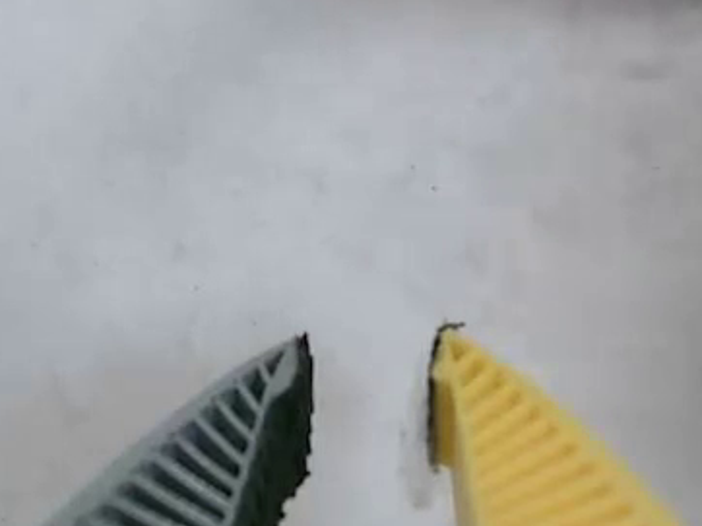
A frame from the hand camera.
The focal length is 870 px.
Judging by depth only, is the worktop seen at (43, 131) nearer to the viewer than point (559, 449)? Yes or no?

No

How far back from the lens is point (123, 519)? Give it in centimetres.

Roughly 9.5 cm from the viewpoint.

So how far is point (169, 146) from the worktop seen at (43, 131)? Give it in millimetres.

About 32 mm.

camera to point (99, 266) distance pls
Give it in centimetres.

I'd estimate 19.7 cm.

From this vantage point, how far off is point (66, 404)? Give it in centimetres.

Looks like 18.8 cm.

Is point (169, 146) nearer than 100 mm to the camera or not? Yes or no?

No

